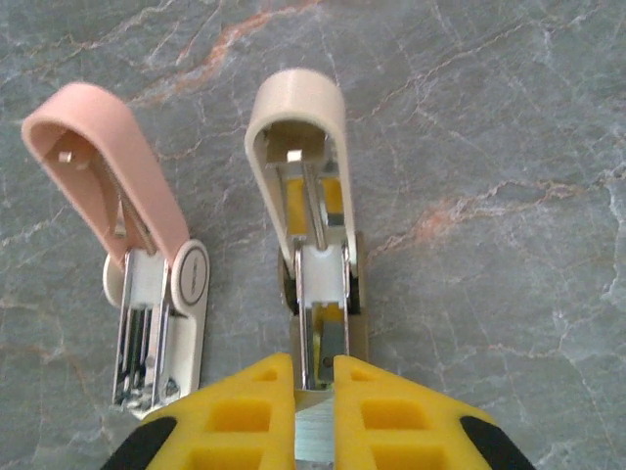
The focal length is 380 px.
<question>How far off is the cream stapler located at <293, 127> from whoever took this picture (mm)? A rough figure will do. Tell me briefly.</question>
<answer>83 mm, roughly.</answer>
<question>Which one is more in the foreground, the surface at <245, 50> or the surface at <325, 372>? Tell me briefly.</question>
<answer>It looks like the surface at <325, 372> is nearer.</answer>
<question>Which object, the surface at <525, 71> or the surface at <110, 16>, has more distance to the camera? Tell me briefly.</question>
<answer>The surface at <110, 16> is further away.</answer>
<question>distance camera the surface at <139, 189>
[mm] A rough figure will do. Tell me briefly.</question>
<answer>The depth is 104 mm.</answer>
<question>Next, the distance between the cream stapler located at <293, 127> and the surface at <525, 71>. [mm] A rough figure will do. Tell me briefly.</question>
<answer>roughly 108 mm</answer>
